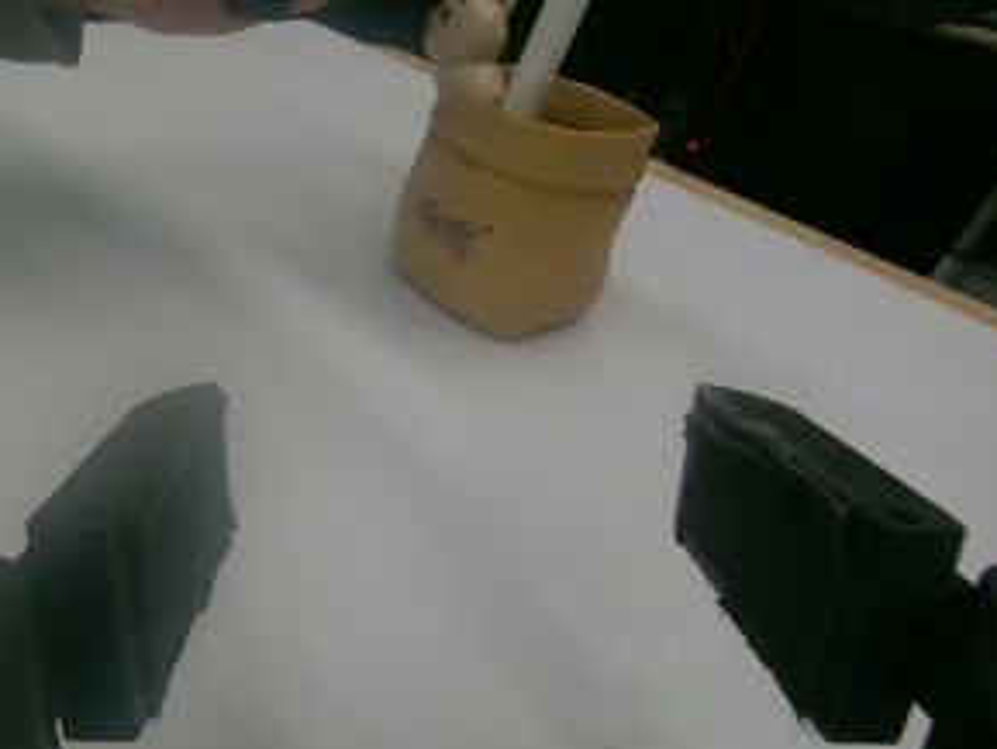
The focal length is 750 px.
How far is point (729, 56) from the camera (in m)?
1.71
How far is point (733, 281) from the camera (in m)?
0.36
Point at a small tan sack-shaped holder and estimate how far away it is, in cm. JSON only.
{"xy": [522, 184], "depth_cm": 24.1}
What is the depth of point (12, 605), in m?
0.06
